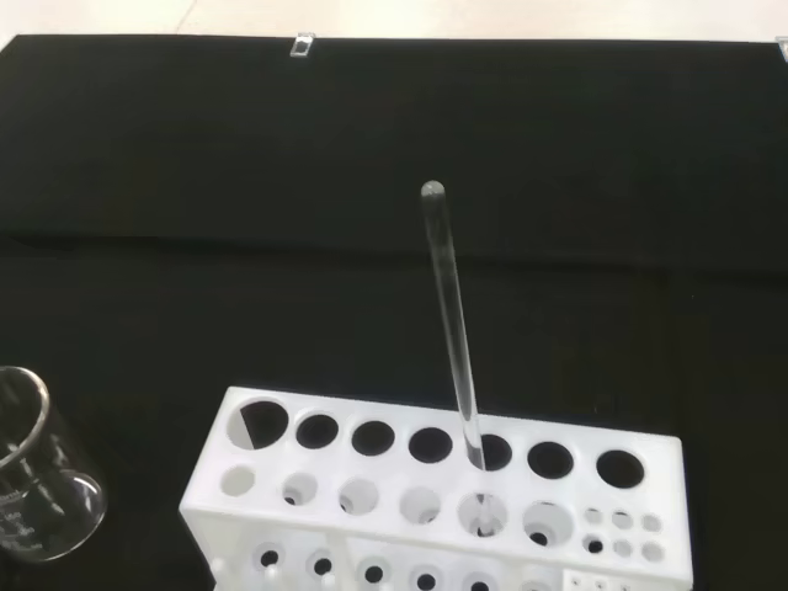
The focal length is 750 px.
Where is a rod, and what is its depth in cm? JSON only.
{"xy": [452, 334], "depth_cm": 29.3}
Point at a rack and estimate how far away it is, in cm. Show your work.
Position in the image: (430, 486)
Endpoints: (186, 488), (685, 488)
Apparent size = 685 - 186 = 499 px
Physical size: about 22.9 cm
Distance = focal length * physical size / apparent size = 750 * 22.9 / 499 = 34.4 cm
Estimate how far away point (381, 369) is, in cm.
50.5
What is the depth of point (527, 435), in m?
0.363
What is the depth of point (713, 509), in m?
0.425
